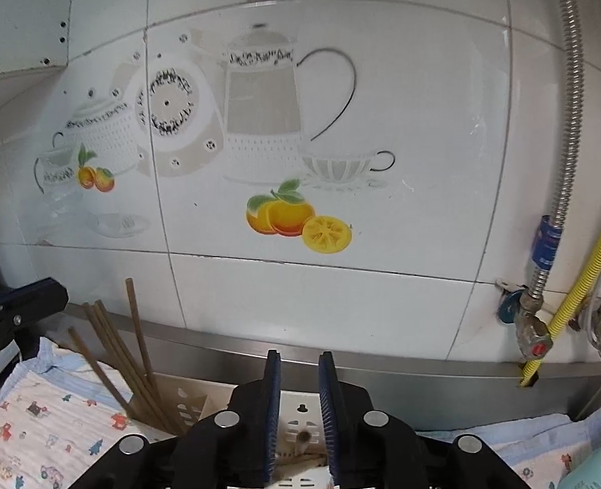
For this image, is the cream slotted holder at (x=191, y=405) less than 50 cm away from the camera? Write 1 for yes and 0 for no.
1
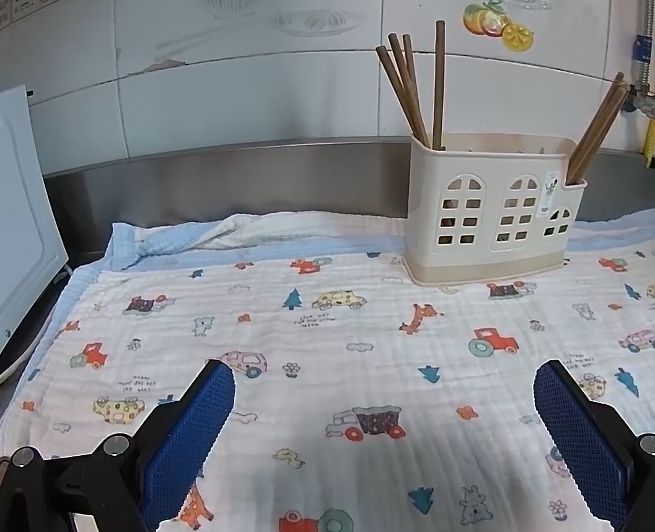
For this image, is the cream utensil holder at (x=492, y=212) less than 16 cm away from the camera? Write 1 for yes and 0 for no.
0
